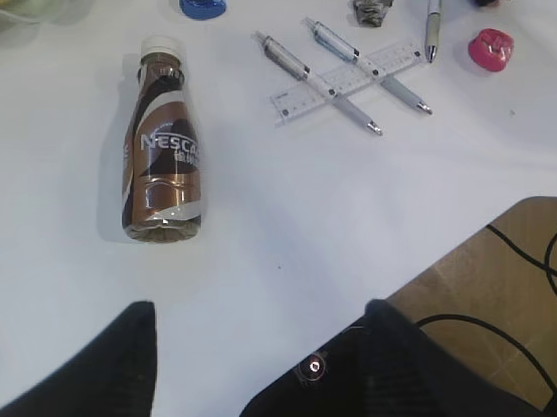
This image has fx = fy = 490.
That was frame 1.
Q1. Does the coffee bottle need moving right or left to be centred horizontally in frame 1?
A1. Right

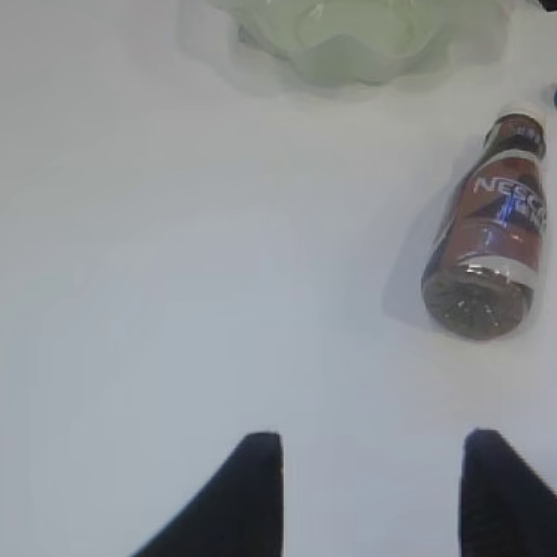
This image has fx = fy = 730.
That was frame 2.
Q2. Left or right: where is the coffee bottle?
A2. Right

